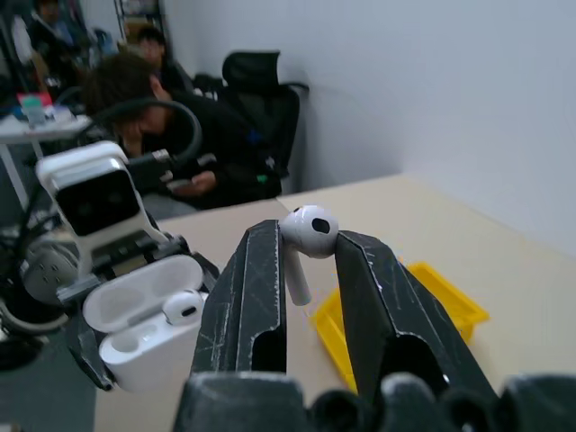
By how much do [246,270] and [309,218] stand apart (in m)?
0.032

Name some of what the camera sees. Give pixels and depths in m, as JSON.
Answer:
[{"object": "earbud", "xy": [305, 238], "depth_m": 0.095}]

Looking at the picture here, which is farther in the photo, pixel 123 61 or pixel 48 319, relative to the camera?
pixel 123 61

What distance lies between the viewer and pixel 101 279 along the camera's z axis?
196mm

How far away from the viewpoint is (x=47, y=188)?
0.189 m

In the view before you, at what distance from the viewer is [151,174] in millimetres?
223

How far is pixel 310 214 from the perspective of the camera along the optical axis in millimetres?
97

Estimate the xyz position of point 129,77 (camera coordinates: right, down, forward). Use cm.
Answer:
(-39.7, -35.3, 91.1)

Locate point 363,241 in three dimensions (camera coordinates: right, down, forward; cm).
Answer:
(1.9, 0.6, 8.4)

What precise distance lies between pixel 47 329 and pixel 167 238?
0.192 metres

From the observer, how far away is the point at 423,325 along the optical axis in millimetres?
61

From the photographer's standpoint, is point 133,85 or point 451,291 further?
point 133,85

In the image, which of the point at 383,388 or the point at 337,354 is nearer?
the point at 383,388

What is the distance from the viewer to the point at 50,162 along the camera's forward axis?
0.190m

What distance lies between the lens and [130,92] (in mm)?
914

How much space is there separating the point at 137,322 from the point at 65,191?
86 millimetres

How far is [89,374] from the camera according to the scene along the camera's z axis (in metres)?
0.143
